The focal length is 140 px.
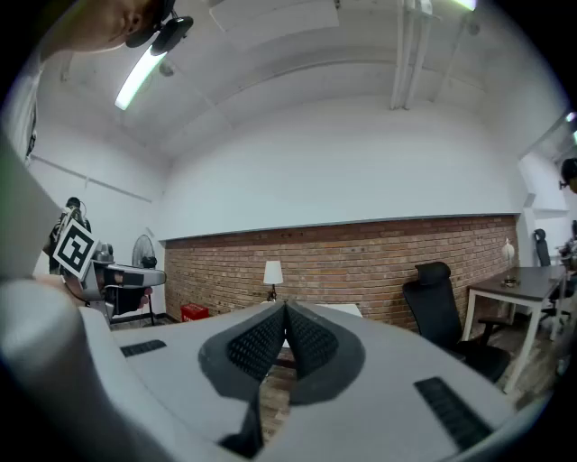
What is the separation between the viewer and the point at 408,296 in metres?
0.733

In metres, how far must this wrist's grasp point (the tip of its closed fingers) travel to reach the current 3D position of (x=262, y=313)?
0.022

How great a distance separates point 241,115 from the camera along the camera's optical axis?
4.923ft

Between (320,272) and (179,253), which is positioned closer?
(320,272)

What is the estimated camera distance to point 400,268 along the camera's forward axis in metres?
0.930

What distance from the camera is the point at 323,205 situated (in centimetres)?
108.3

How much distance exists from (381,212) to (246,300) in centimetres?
148.8

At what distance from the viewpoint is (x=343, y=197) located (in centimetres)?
104.2

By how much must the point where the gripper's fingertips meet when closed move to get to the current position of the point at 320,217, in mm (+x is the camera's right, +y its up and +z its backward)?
(268, 178, -970)

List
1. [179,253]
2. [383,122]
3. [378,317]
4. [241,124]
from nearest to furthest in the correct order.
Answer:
[378,317] < [383,122] < [241,124] < [179,253]

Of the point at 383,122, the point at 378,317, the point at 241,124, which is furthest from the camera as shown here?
the point at 241,124

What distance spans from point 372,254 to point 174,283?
270.6 cm

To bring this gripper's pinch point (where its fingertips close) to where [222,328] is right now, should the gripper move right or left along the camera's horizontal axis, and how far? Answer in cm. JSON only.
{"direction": "left", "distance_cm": 2.9}

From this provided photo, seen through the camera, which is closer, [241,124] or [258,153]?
[258,153]

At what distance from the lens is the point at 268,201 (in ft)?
4.092

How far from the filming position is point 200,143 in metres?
1.836

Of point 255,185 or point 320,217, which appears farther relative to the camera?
point 255,185

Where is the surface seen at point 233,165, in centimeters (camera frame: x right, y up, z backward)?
(-65.3, 81.8, -147.9)

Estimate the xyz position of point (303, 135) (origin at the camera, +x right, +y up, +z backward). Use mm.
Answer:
(160, 1028, -1250)

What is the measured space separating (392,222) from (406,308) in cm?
74.9

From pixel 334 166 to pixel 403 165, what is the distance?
62.5 centimetres

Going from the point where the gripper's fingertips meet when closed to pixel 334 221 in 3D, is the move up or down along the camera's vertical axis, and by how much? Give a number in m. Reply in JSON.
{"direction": "up", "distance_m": 0.147}

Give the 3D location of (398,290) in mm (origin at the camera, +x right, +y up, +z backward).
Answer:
(921, -471, -901)

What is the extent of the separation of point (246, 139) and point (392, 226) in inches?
74.83

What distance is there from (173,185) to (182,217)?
2.926ft

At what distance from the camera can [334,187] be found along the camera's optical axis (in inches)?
42.38

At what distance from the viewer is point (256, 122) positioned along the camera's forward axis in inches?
59.47
